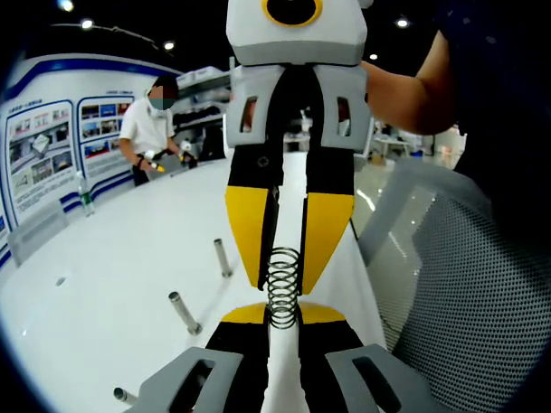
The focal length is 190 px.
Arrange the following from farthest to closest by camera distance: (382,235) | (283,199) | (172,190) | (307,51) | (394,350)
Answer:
(172,190) > (283,199) > (382,235) > (394,350) > (307,51)

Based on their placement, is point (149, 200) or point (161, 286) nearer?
point (161, 286)

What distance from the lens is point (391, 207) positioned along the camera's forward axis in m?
0.256

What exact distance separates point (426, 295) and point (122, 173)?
266.4cm

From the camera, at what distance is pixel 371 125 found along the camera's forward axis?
0.081m

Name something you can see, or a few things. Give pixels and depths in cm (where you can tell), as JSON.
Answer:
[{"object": "person", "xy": [150, 127], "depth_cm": 103.9}, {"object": "grey mesh chair", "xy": [453, 291]}]

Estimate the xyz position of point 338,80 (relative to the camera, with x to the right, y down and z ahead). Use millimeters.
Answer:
(35, -71, 86)

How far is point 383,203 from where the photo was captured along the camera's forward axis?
271 mm

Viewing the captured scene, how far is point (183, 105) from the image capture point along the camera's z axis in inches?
103.30

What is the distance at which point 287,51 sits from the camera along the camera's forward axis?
8.1 cm

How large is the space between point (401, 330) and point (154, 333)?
281mm

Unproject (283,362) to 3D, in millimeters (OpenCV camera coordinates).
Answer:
(7, 141, 131)

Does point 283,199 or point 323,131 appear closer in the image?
point 323,131

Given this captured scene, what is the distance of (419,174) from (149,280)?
1.436ft

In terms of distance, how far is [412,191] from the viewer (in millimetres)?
226

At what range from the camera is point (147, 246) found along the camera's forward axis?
0.335m

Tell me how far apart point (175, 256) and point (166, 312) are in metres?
0.130

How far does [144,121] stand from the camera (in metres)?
0.982
